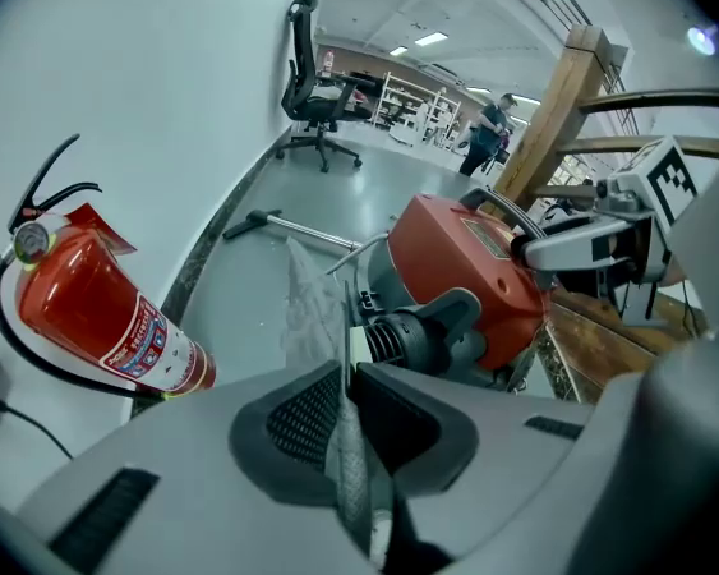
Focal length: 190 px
How much distance separates the camera from the black hose port at [418, 337]?
Answer: about 0.134 meters
Can you tell how far the spot at pixel [373, 153] is from the camera?
Answer: about 1.804 meters
I'd like the distance from the camera to the spot at pixel [416, 206].
Answer: about 0.181 meters
How far away does the spot at pixel [438, 187] sit from the point where this was shot?
Answer: about 1.671 meters
How much distance separates the camera from the spot at pixel [456, 245]?
Answer: about 0.143 meters
distance from camera to the spot at pixel [514, 219]?
Answer: about 0.166 meters
Of the spot at pixel [390, 316] and the spot at pixel [199, 146], which one is farther from the camera?
Answer: the spot at pixel [199, 146]
